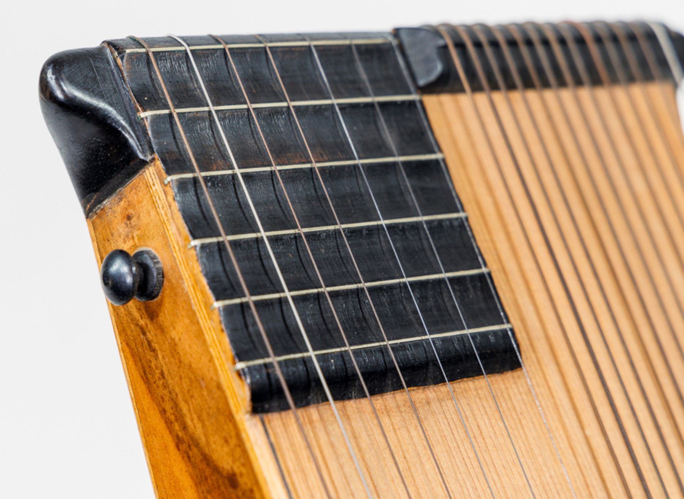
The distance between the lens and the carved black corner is 28 centimeters.
